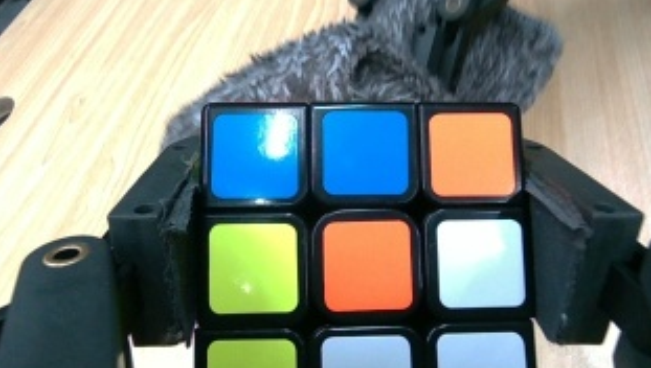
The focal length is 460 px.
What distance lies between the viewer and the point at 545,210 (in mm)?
78

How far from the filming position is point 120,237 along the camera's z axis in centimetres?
7.1

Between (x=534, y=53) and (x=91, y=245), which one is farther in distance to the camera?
(x=534, y=53)

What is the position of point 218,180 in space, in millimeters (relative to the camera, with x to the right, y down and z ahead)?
(-20, -1, 83)

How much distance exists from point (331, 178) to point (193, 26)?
338 millimetres

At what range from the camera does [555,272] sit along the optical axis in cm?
7.5

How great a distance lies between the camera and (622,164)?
20.5 cm

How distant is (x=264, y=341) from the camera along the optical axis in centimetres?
7.8

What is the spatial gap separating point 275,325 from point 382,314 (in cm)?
1.9

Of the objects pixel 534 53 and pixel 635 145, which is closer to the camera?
pixel 534 53

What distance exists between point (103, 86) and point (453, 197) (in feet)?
1.149

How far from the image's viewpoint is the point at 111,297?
0.062m

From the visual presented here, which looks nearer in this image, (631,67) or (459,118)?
(459,118)

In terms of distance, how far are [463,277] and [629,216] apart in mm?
27

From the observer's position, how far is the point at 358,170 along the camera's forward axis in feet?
0.273

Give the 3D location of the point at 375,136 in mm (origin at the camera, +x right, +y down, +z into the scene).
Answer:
(9, -9, 83)

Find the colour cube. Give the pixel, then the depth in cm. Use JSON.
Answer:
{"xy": [363, 266], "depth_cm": 8.1}

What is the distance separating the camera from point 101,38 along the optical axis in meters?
0.407
